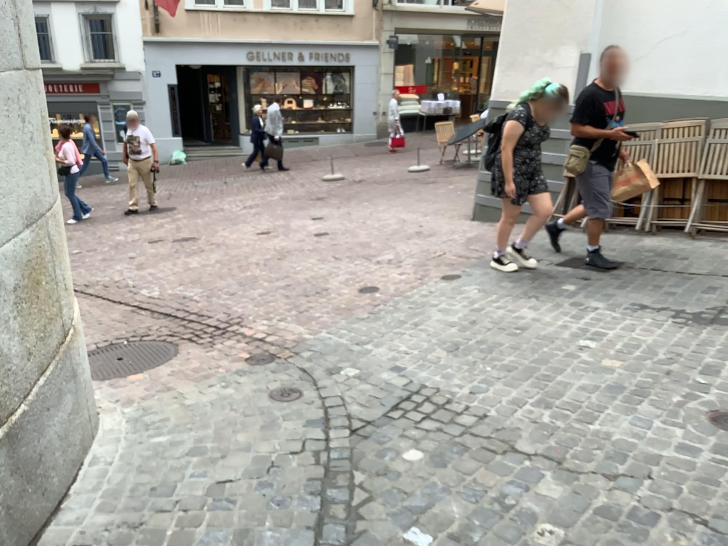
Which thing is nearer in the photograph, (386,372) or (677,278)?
(386,372)

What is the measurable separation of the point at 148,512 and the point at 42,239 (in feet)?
3.41

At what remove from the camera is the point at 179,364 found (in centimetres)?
386

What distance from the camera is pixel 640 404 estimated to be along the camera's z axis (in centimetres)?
277

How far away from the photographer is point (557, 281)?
4.66m

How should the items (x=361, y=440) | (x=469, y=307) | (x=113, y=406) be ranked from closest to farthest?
(x=361, y=440) < (x=113, y=406) < (x=469, y=307)

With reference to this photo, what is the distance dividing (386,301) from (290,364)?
1.21 metres

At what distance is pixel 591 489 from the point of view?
223 centimetres

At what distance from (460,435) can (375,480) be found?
49cm

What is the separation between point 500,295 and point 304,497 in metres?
2.59

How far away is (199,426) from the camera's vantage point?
9.47 ft

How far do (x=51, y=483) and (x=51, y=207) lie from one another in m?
0.97

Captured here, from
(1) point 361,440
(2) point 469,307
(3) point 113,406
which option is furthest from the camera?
(2) point 469,307

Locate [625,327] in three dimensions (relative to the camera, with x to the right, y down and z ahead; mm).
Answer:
(1602, 321, 3656)

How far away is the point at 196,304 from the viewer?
4.96 meters

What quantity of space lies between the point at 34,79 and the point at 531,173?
356 centimetres

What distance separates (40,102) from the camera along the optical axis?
214cm

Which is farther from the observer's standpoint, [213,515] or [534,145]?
[534,145]

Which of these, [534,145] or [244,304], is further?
[244,304]

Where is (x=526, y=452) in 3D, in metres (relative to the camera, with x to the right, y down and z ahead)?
(0.69, 0.73, 2.50)

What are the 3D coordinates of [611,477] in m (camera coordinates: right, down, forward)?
(0.95, 0.77, 2.29)

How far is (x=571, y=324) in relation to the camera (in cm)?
378

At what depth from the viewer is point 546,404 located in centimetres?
286
